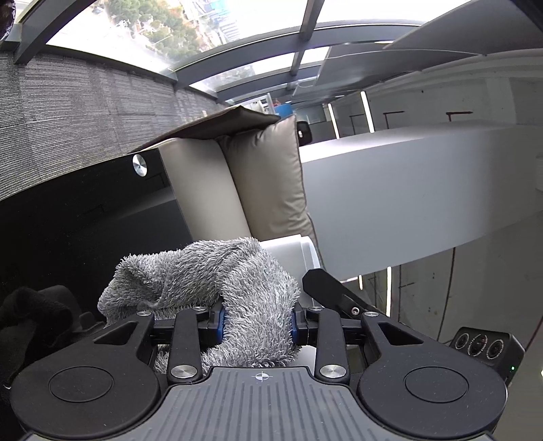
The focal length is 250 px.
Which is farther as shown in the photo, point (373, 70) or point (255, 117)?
point (373, 70)

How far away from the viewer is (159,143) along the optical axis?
71.1 cm

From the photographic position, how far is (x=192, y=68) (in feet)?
5.840

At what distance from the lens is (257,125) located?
1.191m

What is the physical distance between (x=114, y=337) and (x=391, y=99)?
21.303ft

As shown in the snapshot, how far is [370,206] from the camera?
1705 mm

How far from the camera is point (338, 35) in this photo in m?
1.645

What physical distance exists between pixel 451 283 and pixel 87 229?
17.776ft

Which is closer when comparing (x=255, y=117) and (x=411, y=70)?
(x=255, y=117)

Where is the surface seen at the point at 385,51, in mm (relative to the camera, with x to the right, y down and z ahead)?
(1235, -1851, 1788)

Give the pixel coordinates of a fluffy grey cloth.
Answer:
(203,281)

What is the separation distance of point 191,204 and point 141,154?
38.8 centimetres

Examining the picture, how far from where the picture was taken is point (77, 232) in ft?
0.776

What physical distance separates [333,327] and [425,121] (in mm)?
5497

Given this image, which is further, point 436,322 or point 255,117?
point 436,322

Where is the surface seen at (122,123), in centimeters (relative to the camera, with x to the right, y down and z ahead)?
(-71.1, -59.2, 108.4)

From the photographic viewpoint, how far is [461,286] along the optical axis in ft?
11.699

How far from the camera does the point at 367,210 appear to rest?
5.631ft
